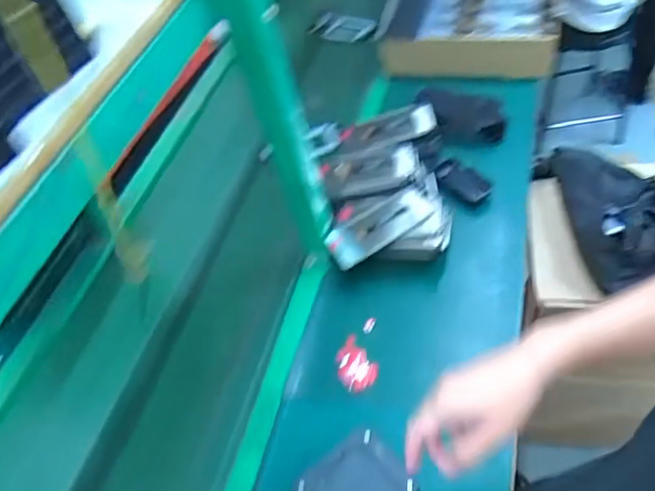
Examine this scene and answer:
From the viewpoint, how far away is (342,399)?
722 millimetres

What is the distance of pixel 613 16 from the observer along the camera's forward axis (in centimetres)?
154.2

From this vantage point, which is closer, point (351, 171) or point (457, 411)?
point (457, 411)

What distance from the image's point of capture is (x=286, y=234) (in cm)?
93.2

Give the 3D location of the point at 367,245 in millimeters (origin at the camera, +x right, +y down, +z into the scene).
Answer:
(63, 0, 814)

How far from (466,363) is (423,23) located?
790mm

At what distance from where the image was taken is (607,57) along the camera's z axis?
214.1 cm

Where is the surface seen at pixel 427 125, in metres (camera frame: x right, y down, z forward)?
(0.173, -0.203, 0.914)

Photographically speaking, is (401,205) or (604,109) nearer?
(401,205)

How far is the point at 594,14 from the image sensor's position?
1525mm

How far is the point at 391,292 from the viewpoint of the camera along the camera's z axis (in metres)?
0.795

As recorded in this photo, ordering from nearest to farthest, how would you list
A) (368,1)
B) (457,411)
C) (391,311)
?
(457,411)
(391,311)
(368,1)

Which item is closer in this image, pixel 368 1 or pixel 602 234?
pixel 602 234

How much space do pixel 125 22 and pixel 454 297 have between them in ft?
1.722

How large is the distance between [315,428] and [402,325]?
184 millimetres

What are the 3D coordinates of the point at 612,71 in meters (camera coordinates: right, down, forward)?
(1.207, -0.737, 2.166)

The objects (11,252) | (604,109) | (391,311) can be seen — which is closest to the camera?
(11,252)

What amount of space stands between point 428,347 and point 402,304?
7.8cm

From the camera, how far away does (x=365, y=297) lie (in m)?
0.802

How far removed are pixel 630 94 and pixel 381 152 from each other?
1.862m

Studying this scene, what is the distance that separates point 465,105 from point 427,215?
0.316 metres

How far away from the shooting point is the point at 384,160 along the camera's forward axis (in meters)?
0.878

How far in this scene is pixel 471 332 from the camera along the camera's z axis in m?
0.745
